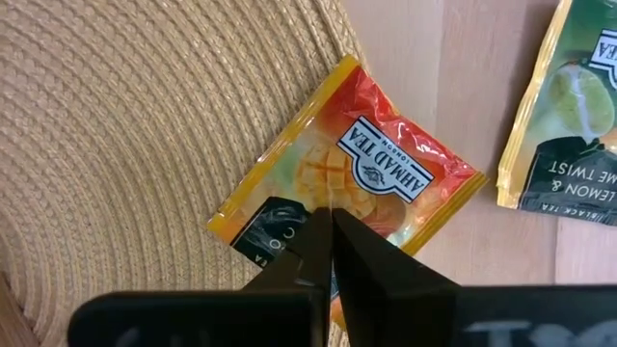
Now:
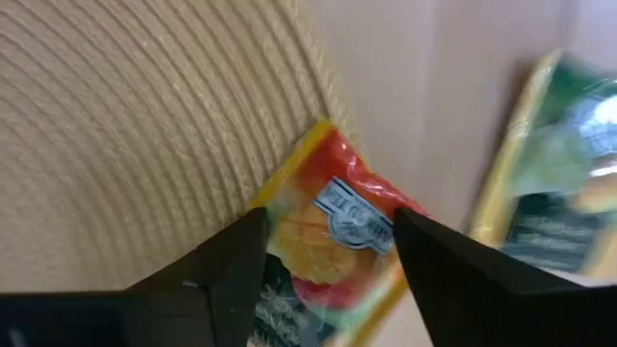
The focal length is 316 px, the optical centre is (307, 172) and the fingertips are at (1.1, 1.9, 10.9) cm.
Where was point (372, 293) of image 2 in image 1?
[398, 233]
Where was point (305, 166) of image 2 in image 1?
[328, 107]
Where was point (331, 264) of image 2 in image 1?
[353, 206]
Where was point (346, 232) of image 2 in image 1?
[370, 177]
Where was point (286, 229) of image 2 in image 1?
[307, 173]
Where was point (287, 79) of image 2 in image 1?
[301, 32]
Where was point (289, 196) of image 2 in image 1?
[311, 138]
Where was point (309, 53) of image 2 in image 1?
[320, 5]
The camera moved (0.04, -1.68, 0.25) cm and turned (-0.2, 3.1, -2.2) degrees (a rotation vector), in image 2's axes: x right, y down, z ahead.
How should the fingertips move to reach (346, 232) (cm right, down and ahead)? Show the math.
In image 1: (370, 177)
Lens distortion: small
Without the rotation = (370, 177) rotated by (0.2, -3.1, 2.2) degrees = (352, 178)
Shift in y = 178 − 232 = -54 px
Pixels from centre = 178 − 172 = 6 px
Depth = (focal length × move down − pixels from centre × move ahead) / shift = (316 × (-1.68) − 6 × 0.25) / (-54) = (-530.88 − 1.5) / (-54) = -532.38 / (-54) = 9.9 cm
Right of the camera = (x − centre x) × depth / focal length = (346 − 307) × 9.9 / 316 = 1.2 cm
Down from the camera = (y − centre y) × depth / focal length = (232 − 172) × 9.9 / 316 = 1.9 cm
Offset = (right, down, depth) − fingertips = (1.2, 1.9, 9.9) − (1.1, 1.9, 10.9) = (0.1, 0.0, -1.0) cm
Between the fingers? yes
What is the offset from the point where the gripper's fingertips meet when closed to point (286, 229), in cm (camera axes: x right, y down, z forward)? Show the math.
In image 1: (307, 173)
Lens distortion: small
Without the rotation = (307, 173) rotated by (0.2, -3.1, 2.2) degrees = (290, 172)
Shift in y = 172 − 229 = -57 px
Pixels from centre = 172 − 172 = 0 px
Depth = (focal length × move down − pixels from centre × move ahead) / shift = (316 × (-1.68) − 0 × 0.25) / (-57) = (-530.88 − 0) / (-57) = -530.88 / (-57) = 9.3 cm
Right of the camera = (x − centre x) × depth / focal length = (286 − 307) × 9.3 / 316 = -0.6 cm
Down from the camera = (y − centre y) × depth / focal length = (229 − 172) × 9.3 / 316 = 1.7 cm
Offset = (right, down, depth) − fingertips = (-0.6, 1.7, 9.3) − (1.1, 1.9, 10.9) = (-1.7, -0.2, -1.6) cm
Between the fingers? yes
